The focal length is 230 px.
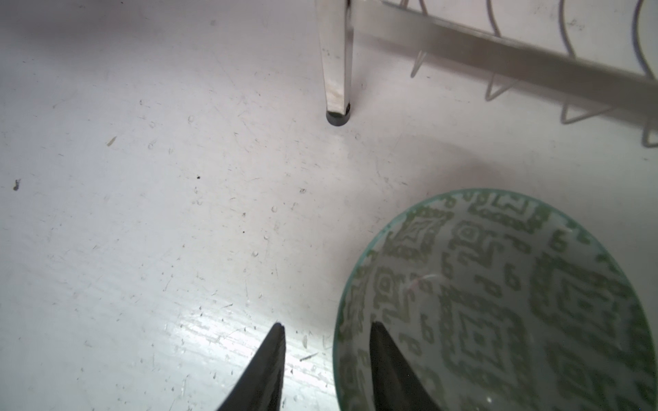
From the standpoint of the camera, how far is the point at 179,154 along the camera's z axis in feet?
0.51

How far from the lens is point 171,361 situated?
0.14m

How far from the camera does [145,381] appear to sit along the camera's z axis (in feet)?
0.46

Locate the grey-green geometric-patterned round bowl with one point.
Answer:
[499,302]

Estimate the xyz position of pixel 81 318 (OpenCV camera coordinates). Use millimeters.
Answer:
(-156, 69, 146)

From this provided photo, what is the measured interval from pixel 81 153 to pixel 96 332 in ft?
0.36

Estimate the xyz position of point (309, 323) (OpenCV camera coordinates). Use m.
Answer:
(-0.011, 0.070, 0.142)

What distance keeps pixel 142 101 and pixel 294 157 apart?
11.5 cm

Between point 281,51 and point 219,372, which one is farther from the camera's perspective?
point 281,51

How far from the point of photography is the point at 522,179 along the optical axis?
148 mm

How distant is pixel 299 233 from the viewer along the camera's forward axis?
148mm

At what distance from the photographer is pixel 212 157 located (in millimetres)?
155

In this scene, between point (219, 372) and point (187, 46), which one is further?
point (187, 46)

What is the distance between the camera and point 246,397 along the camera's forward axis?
60 mm

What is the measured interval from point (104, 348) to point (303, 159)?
16.7 cm

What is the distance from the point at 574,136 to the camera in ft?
0.49

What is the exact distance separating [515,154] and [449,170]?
44mm
